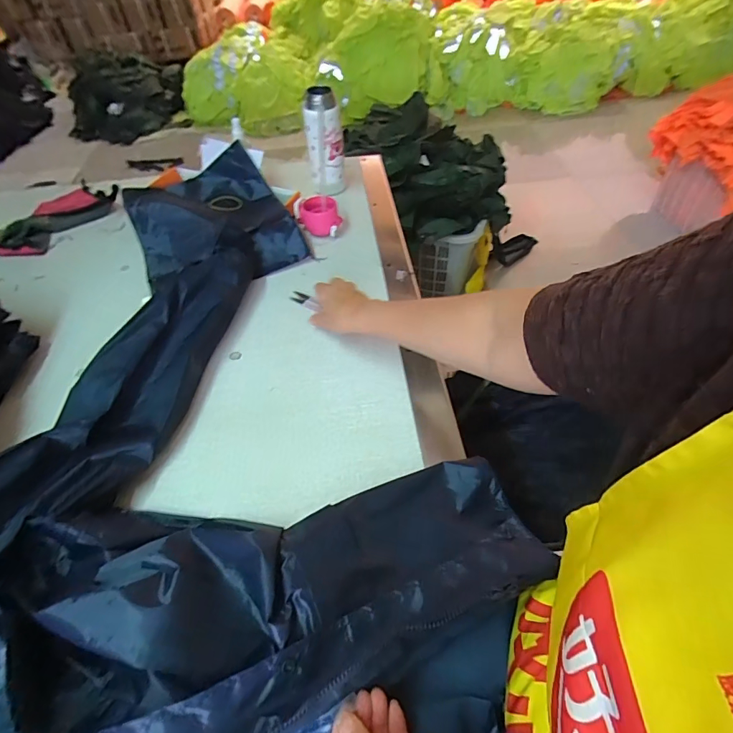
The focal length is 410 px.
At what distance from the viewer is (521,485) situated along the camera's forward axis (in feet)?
3.568

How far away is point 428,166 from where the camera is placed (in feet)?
4.537

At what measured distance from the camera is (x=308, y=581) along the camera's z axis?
0.365 metres

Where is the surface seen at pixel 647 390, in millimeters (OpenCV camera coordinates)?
(163, 14, 240)

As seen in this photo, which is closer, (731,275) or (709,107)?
(731,275)

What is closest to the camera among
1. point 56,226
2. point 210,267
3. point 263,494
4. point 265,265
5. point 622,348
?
point 622,348

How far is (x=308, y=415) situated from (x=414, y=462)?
150 mm

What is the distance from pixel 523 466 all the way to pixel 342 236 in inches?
31.44

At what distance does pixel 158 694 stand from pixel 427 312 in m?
0.404

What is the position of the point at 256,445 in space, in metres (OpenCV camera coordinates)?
(-0.137, 0.098, 0.513)

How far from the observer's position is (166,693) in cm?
32.4

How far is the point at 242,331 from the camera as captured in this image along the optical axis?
0.624m

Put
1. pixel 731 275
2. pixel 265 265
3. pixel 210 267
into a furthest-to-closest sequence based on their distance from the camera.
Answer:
1. pixel 265 265
2. pixel 210 267
3. pixel 731 275

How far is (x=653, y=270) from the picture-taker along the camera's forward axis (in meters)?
0.230

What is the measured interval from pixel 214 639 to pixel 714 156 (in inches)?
92.90

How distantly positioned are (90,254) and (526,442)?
1099 mm

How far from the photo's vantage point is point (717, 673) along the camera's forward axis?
0.505ft

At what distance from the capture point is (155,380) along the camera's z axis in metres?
0.537

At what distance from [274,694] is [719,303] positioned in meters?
0.390

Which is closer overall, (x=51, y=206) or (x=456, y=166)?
(x=51, y=206)

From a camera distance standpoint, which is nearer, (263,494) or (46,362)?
(263,494)

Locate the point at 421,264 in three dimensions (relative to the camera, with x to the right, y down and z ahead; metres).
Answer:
(0.212, -0.395, 1.595)

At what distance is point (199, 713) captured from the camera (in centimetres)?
30.2
